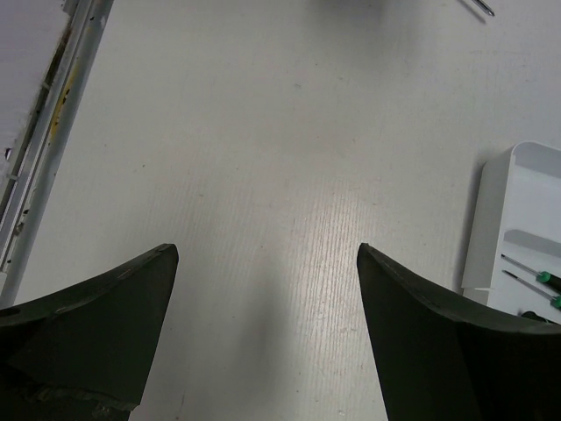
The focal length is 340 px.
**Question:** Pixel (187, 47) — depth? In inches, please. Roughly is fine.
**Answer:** 14

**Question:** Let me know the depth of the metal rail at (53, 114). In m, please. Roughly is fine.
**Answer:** 0.32

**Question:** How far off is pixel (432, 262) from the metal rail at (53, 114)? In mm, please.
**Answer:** 381

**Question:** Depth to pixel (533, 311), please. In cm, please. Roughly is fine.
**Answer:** 30

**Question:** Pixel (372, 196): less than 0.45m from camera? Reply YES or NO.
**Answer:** YES

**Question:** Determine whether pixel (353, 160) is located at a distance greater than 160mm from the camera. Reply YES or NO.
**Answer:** YES

